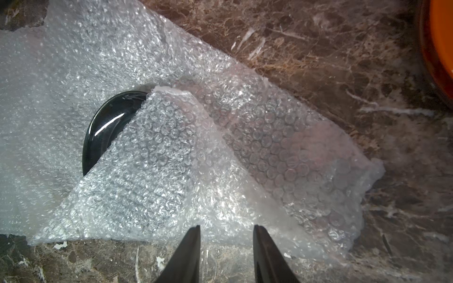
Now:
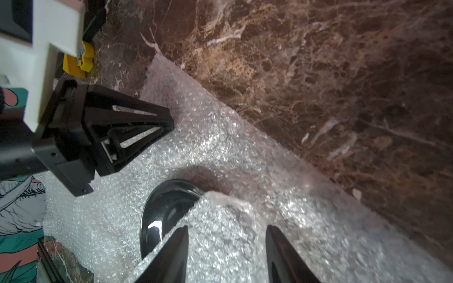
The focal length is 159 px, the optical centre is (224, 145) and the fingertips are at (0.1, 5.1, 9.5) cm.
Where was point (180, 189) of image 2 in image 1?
[128, 97]
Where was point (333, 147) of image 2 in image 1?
[251, 49]
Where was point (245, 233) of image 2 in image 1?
[187, 118]
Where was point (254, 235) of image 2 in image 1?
[195, 118]
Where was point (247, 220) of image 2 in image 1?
[188, 107]
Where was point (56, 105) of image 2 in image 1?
out of view
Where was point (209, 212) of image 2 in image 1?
[155, 107]
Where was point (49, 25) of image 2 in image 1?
out of view
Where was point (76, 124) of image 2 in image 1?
out of view
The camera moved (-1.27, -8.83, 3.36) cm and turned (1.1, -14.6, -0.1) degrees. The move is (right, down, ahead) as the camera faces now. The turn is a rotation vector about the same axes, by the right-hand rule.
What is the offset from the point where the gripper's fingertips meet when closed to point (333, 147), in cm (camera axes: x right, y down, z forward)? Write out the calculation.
In image 1: (251, 49)
Lens distortion: small, but non-square pixels can throw off triangulation
Depth by eye: about 11.6 cm
Right of the camera = (x - centre x) * depth / focal length = (333 - 224) * 11.6 / 159 = 8.0 cm
Down from the camera = (y - centre y) * depth / focal length = (147 - 145) * 11.6 / 159 = 0.1 cm
Offset = (right, down, depth) - fingertips = (8.0, 0.1, 11.6) - (0.1, 5.1, 9.5) = (7.9, -5.0, 2.1) cm
Between the fingers? no
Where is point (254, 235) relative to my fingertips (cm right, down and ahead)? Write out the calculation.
In image 1: (195, 118)
Lens distortion: small, but non-square pixels can throw off triangulation
Depth by eye: about 13.8 cm
Right of the camera: about 2.7 cm
Down from the camera: about 7.3 cm
Offset = (right, down, depth) - fingertips = (2.7, 7.3, 13.8) - (0.1, 5.1, 9.5) = (2.6, 2.2, 4.3) cm
Between the fingers? no
